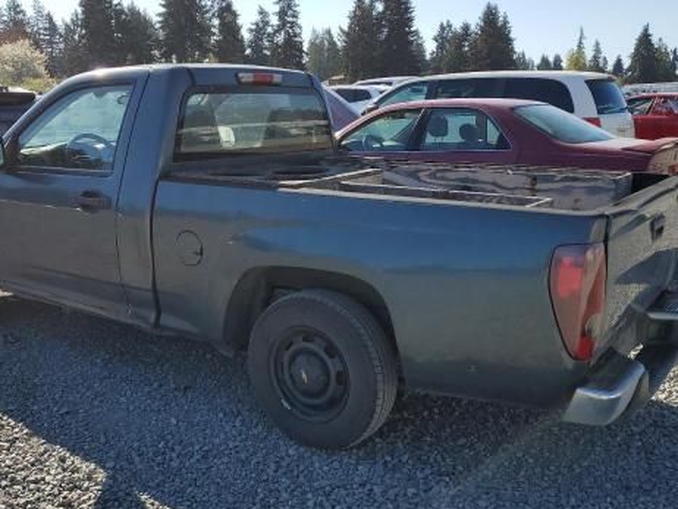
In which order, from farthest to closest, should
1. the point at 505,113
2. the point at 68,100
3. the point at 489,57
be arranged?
the point at 489,57 → the point at 505,113 → the point at 68,100

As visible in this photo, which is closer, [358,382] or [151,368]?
[358,382]

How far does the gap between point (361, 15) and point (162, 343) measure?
2763 inches

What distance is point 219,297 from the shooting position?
3385 mm

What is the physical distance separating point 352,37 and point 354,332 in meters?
71.0

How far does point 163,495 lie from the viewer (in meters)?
2.93

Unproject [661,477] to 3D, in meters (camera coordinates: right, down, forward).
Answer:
(1.46, 1.02, 3.13)

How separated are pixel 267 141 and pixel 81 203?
1.25m

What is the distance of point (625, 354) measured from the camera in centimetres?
322

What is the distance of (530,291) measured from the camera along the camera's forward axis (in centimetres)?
260

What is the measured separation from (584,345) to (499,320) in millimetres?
330

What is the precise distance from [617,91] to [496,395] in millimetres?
8076

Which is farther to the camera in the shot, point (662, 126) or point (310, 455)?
point (662, 126)

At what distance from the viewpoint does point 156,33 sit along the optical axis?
73.5 metres

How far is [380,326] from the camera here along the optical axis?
3.12m

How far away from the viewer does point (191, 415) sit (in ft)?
12.0

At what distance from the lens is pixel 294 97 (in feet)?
15.0

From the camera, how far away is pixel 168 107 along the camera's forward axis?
3632mm

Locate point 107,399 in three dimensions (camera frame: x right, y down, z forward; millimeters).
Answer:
(-1349, 848, 3835)

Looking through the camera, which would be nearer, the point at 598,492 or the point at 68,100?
the point at 598,492

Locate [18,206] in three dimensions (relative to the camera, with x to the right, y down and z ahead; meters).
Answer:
(-2.03, -0.31, 4.14)

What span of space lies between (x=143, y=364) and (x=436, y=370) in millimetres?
2234

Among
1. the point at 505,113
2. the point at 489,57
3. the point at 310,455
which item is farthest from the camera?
the point at 489,57
